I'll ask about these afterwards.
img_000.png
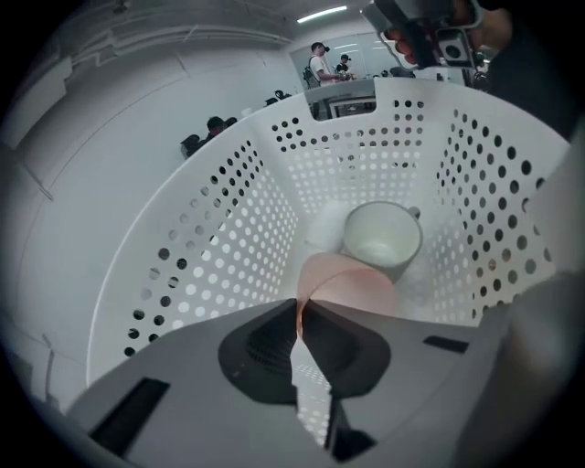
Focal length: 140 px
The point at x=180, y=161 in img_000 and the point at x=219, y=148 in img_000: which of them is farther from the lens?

the point at x=180, y=161 in img_000

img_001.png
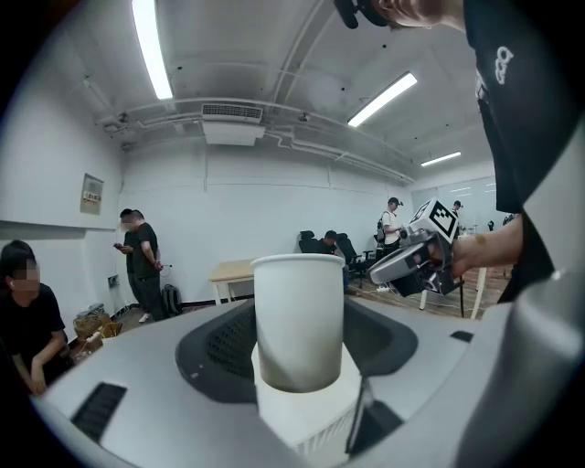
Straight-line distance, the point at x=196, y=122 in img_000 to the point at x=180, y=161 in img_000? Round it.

That's roughly 0.7 m.

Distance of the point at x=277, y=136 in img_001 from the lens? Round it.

2.1 m, roughly.

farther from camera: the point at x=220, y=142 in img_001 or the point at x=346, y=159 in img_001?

My answer is the point at x=346, y=159 in img_001.

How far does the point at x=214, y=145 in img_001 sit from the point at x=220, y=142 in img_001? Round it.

Looks like 0.3 m.

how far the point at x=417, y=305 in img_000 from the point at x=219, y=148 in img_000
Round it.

Close to 0.4 m.

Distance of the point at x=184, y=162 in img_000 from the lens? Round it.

Depth: 1.6 m.

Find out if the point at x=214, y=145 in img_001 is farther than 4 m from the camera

no

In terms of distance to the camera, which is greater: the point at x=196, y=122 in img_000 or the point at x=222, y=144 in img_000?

It's the point at x=196, y=122 in img_000.

